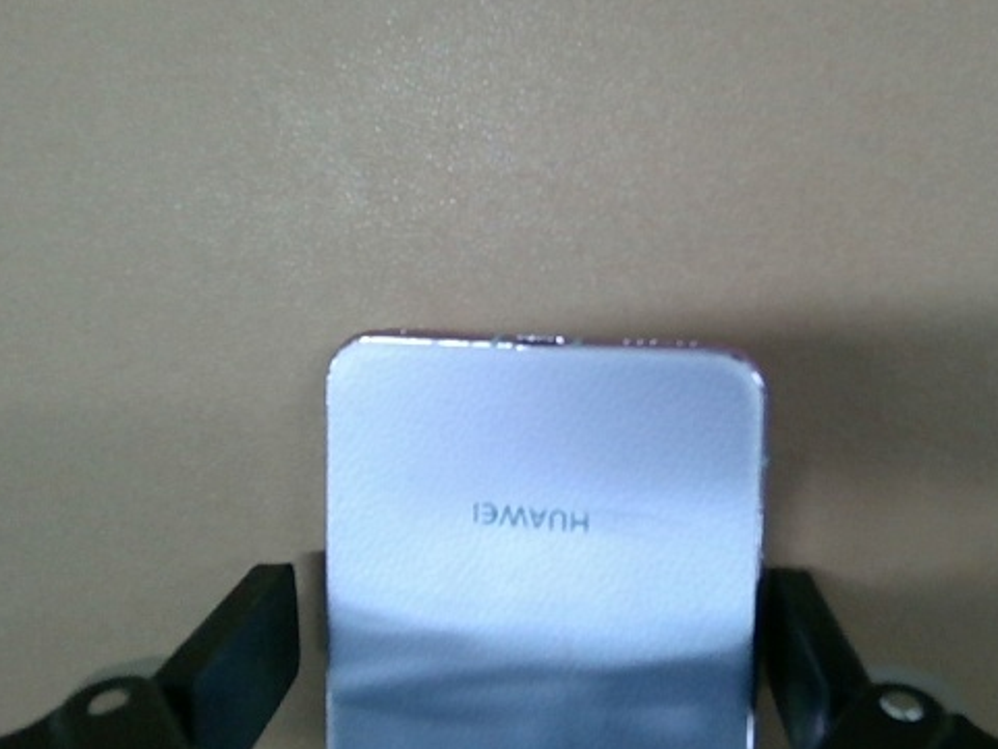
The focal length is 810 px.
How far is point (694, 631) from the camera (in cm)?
13.2
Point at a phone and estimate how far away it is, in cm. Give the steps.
Position in the image: (544, 513)
Edges: (328, 563), (760, 563)
Size in pixels = 760 - 328 = 432 px
Real size ≈ 7.4 cm
Depth = focal length × real size / size in pixels = 810 × 7.4 / 432 = 13.9 cm
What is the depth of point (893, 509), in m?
0.146
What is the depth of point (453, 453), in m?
0.135
